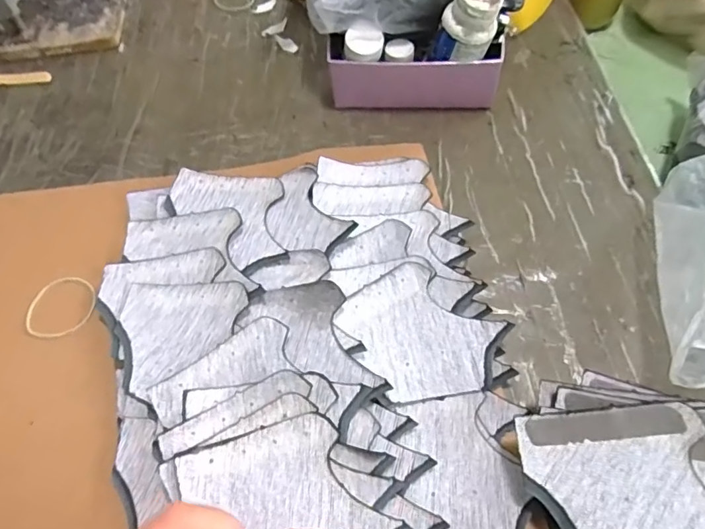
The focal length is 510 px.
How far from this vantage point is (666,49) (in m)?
0.606

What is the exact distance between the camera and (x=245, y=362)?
0.361 metres

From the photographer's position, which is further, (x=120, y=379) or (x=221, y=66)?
(x=221, y=66)

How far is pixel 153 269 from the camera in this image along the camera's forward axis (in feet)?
1.373

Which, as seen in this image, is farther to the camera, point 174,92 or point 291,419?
point 174,92

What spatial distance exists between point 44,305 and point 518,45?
535 mm

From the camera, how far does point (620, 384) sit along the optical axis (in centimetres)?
33.4

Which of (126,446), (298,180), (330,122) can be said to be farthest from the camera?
(330,122)

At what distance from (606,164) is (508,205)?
102mm

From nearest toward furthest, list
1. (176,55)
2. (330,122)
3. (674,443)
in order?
1. (674,443)
2. (330,122)
3. (176,55)

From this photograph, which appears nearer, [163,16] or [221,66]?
[221,66]

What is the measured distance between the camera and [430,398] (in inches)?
14.13

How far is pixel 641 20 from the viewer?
2.066 feet

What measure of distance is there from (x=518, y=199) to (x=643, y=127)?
22.1cm

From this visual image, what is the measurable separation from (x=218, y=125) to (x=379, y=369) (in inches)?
12.68

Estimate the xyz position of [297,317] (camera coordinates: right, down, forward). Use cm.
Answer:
(-4.1, 4.0, 38.1)

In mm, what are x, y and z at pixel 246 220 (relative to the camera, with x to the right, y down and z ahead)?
(-92, -38, 436)

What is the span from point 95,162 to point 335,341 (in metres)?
0.330

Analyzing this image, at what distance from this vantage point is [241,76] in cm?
56.6

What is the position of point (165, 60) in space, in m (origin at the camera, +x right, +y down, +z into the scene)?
(-0.220, -0.240, 0.596)

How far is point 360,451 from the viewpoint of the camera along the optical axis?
33.5cm

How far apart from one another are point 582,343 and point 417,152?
230mm

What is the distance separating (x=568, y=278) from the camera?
0.417 metres
